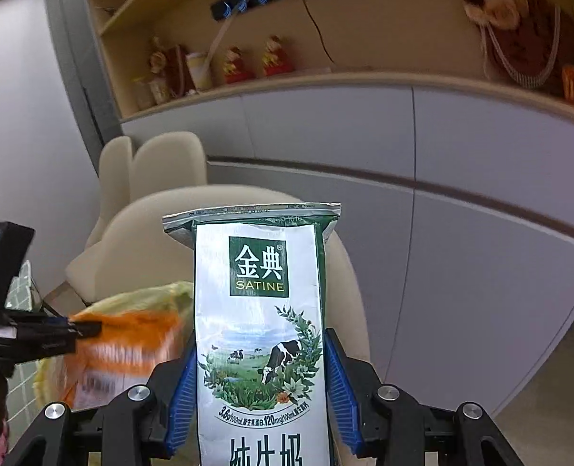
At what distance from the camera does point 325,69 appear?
approximately 29.2 in
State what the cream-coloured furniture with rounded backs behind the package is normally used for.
It is normally used for sitting on.
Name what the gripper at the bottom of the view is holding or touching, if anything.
A white and green Satine package
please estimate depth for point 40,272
approximately 62.7 in
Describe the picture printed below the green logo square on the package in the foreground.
It shows black-and-white cows on a green pasture framed by leaves and flowers.
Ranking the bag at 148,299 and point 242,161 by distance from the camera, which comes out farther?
point 242,161
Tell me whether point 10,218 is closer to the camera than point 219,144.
no
